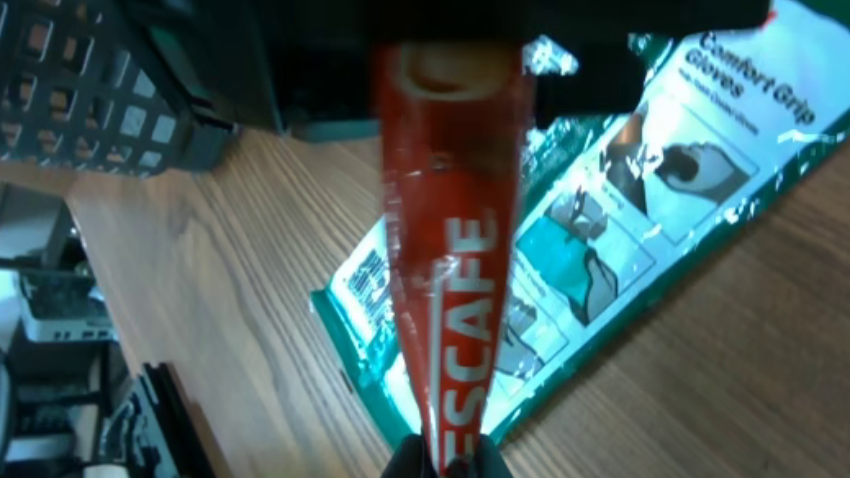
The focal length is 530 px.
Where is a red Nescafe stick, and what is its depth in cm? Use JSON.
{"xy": [451, 87], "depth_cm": 6.5}
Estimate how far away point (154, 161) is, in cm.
42.0
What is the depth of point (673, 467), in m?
0.20
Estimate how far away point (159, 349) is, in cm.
48.1
